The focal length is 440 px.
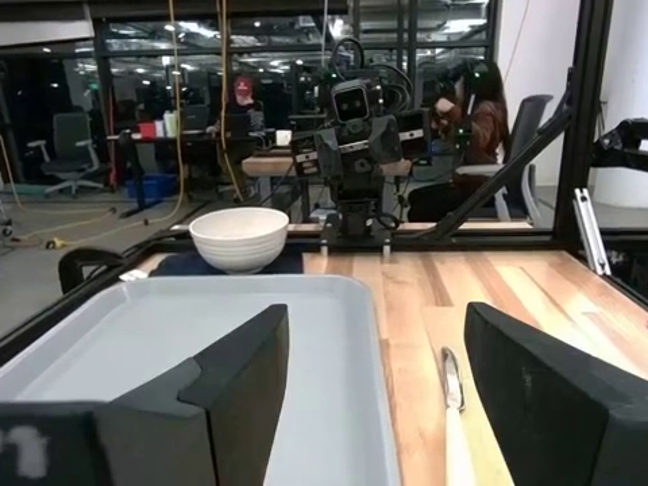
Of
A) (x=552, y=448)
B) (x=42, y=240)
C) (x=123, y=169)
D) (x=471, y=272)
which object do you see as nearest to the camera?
(x=552, y=448)

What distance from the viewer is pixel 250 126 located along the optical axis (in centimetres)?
368.4

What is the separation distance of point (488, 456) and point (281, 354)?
0.290 m

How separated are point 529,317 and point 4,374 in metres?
0.549

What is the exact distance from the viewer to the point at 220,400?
6.3cm

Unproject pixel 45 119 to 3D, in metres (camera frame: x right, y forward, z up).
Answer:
(-2.712, 4.350, 1.203)

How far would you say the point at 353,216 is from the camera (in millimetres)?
752

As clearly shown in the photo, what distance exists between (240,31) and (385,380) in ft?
14.264

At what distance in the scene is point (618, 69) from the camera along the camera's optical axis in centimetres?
368.9

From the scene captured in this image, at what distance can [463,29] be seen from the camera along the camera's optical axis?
12.977 ft

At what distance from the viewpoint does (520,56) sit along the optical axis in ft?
12.659

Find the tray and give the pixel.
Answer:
[177,353]

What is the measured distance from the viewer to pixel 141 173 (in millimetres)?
4147

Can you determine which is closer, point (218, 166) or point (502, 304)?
point (502, 304)

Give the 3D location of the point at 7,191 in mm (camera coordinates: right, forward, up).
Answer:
(-3177, 4492, 522)

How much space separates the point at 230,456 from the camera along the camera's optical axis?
67mm

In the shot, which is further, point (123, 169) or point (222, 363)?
point (123, 169)

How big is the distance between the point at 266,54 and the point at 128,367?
414.0 cm
